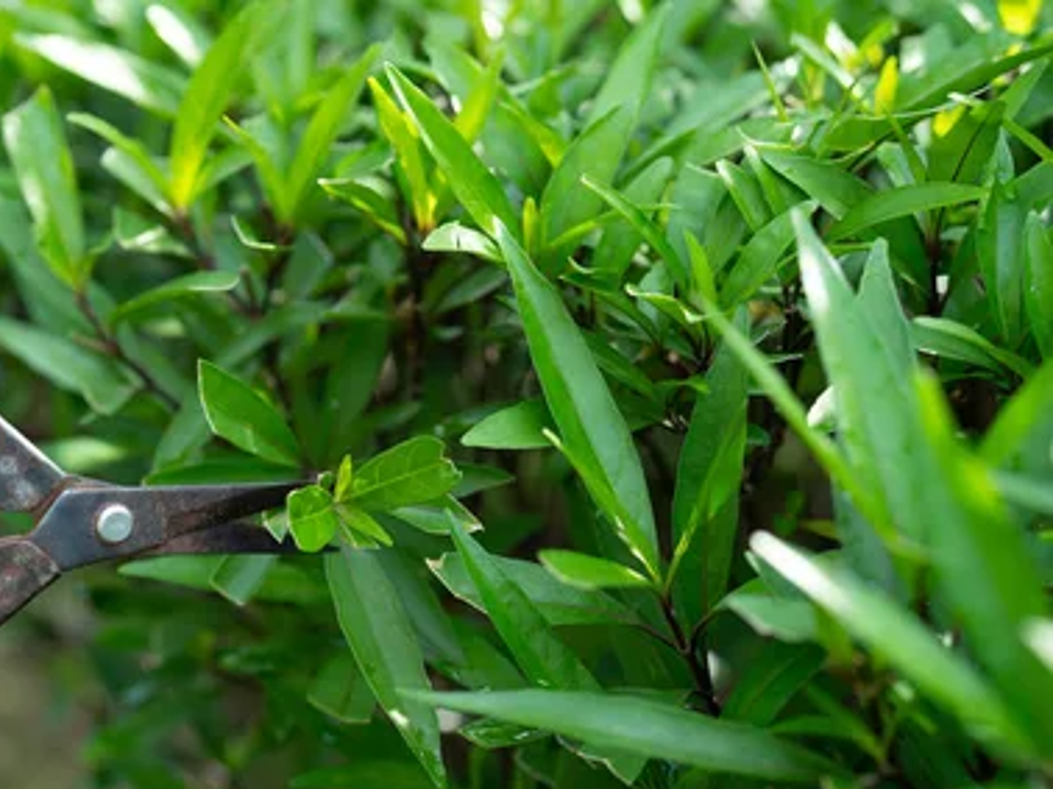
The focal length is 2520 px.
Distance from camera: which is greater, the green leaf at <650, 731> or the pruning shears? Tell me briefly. The pruning shears lies farther out.
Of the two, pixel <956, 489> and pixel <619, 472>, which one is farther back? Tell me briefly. Farther: pixel <619, 472>
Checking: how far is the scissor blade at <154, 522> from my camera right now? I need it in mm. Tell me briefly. Estimated at 576 millimetres.
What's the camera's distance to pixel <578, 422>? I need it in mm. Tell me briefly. 507 millimetres from the camera.
